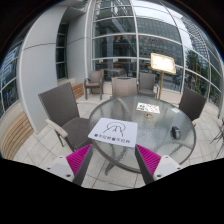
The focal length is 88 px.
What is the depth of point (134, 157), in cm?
35.9
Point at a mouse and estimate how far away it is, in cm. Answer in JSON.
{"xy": [176, 131], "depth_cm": 42.6}
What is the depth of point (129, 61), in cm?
285.9
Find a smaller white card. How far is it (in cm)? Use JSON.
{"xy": [148, 107], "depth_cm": 77.9}
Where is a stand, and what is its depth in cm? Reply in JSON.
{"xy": [163, 65], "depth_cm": 104.1}
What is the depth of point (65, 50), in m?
2.771
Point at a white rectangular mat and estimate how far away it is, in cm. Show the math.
Location: (112, 131)
Edges: (93, 129), (136, 135)
Span in the image = √((136 - 93)² + (135 - 129)²) = 43 px
Actual span ≈ 26.4 cm
Distance = focal length × actual span / span in the image = 88 × 26.4 / 43 = 54.0 cm
